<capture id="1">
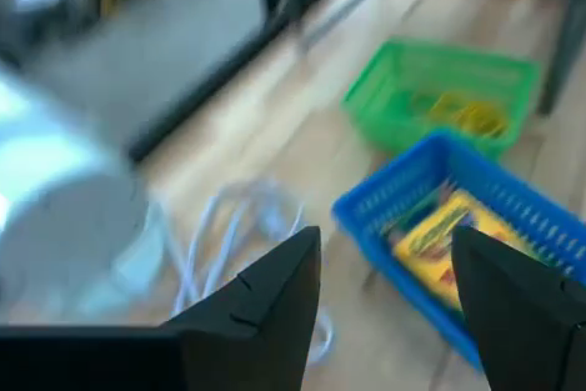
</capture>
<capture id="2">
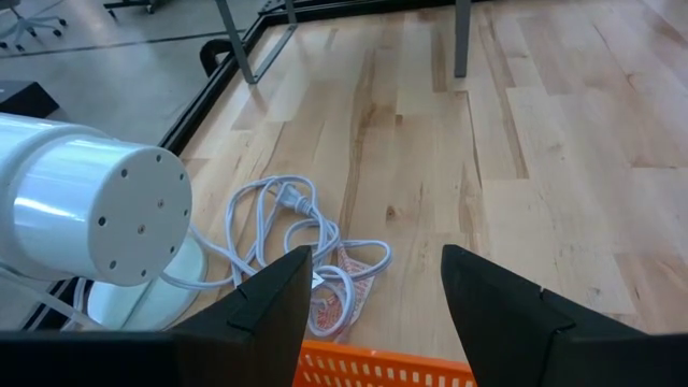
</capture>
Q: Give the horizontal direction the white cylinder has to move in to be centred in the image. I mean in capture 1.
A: Right.
